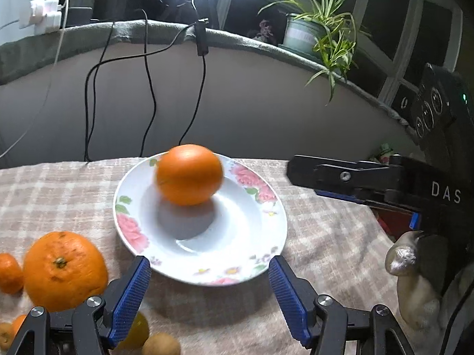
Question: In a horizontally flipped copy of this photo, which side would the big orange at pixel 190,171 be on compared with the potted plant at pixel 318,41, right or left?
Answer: right

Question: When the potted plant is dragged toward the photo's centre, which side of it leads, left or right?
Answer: left

